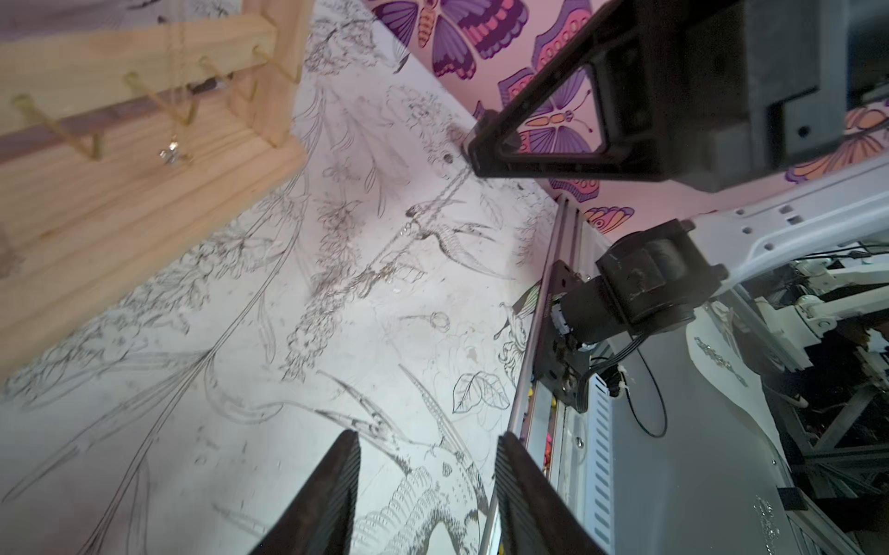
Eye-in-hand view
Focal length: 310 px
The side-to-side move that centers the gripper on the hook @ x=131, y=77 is 13.5 cm left.
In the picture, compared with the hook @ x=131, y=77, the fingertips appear lower.
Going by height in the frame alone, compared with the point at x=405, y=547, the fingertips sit higher.
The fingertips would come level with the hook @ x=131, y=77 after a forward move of 10.0 cm.
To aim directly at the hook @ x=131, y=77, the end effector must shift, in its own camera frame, up.
